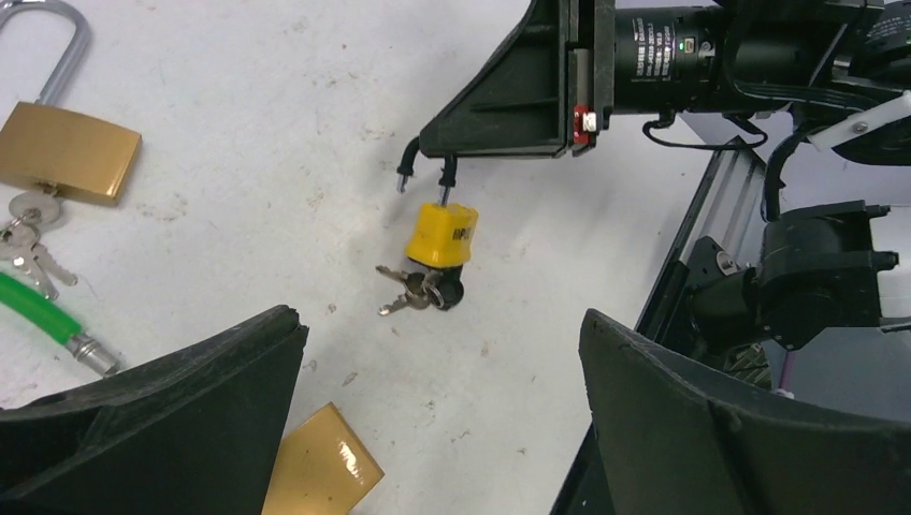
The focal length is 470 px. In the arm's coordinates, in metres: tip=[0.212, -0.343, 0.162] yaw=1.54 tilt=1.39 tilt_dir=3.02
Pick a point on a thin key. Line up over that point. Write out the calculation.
Thin key: pixel (42, 256)
Spot straight below the gripper: (331, 398)
Error right in the image ≈ -0.155 m
Error up in the image ≈ 0.053 m
Image right, in the arm's axes = (cos(yaw), sin(yaw)) = (cos(1.54), sin(1.54)) = (0.031, 1.000)
Image up, in the arm's axes = (-sin(yaw), cos(yaw)) = (-1.000, 0.031)
Move = error right × image right + error up × image up = -0.155 × (0.031, 1.000) + 0.053 × (-1.000, 0.031) = (-0.058, -0.153) m
Goal = tip + move = (0.212, -0.343) + (-0.058, -0.153) = (0.154, -0.496) m
Length of the move = √((-0.058)² + (-0.153)²) = 0.164 m
Lined up before moving (within 0.02 m)? 0.164 ≥ 0.02, so no
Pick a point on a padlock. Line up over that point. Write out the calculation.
Padlock: pixel (71, 152)
Spot straight below the gripper: (331, 398)
Error right in the image ≈ -0.156 m
Error up in the image ≈ 0.107 m
Image right, in the arm's axes = (cos(yaw), sin(yaw)) = (cos(1.54), sin(1.54)) = (0.031, 1.000)
Image up, in the arm's axes = (-sin(yaw), cos(yaw)) = (-1.000, 0.031)
Move = error right × image right + error up × image up = -0.156 × (0.031, 1.000) + 0.107 × (-1.000, 0.031) = (-0.112, -0.153) m
Goal = tip + move = (0.212, -0.343) + (-0.112, -0.153) = (0.100, -0.496) m
Length of the move = √((-0.112)² + (-0.153)²) = 0.190 m
Lined up before moving (within 0.02 m)? 0.190 ≥ 0.02, so no
